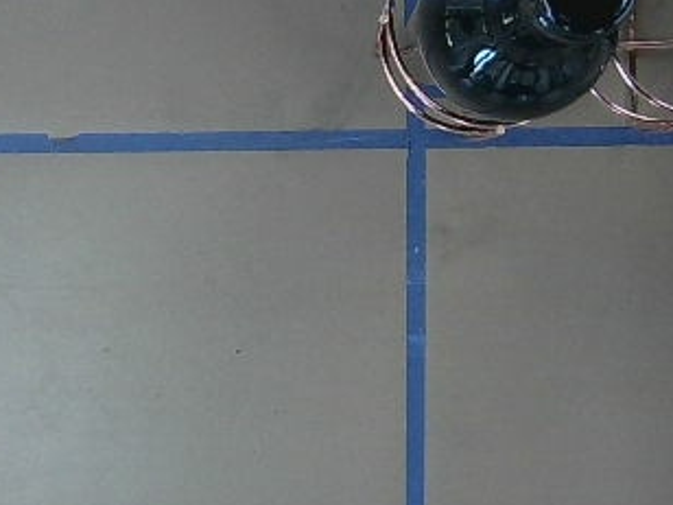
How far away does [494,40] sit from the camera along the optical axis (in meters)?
0.335

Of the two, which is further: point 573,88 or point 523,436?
point 523,436

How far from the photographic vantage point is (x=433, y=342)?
52.7 centimetres

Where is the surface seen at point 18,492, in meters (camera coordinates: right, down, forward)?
(-0.168, 0.127, 0.537)

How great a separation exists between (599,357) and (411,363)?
0.320 ft

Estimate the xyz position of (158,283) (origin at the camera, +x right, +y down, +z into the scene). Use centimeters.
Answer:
(-9.3, 1.6, 52.6)

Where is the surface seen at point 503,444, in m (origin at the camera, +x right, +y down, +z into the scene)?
(0.087, 0.100, 0.531)

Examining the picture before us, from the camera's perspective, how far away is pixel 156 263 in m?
0.525

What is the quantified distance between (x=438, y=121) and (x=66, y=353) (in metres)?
0.228

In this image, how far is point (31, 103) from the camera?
1.702 feet

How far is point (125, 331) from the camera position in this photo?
52.9cm

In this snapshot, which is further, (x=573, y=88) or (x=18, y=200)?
(x=18, y=200)

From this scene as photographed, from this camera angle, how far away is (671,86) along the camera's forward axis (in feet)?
1.683

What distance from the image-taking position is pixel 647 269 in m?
0.522

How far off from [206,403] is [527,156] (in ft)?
0.690

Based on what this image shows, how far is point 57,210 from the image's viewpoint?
1.718ft

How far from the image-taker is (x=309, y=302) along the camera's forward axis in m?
0.526

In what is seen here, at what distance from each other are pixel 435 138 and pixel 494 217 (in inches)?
2.00

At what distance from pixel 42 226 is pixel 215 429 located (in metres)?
0.139

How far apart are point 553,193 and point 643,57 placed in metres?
0.082

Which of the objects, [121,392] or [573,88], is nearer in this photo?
[573,88]
